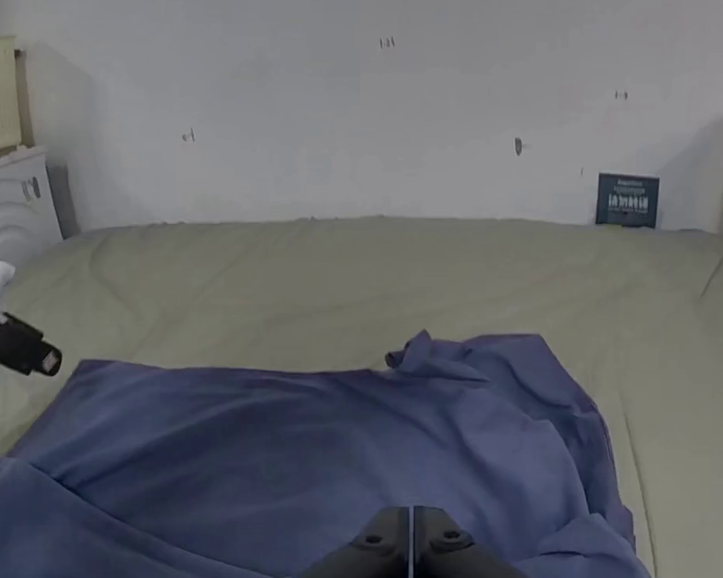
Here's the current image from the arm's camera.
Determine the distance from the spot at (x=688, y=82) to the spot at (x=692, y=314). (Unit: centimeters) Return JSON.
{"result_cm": 79.4}
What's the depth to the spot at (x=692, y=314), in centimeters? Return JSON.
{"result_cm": 52.1}
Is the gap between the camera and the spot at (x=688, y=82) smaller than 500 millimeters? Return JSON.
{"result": false}
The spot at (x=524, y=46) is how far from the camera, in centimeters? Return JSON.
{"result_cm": 98.9}
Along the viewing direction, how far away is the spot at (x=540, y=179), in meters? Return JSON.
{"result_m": 1.112}
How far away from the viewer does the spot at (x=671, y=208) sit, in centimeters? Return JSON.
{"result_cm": 102.6}
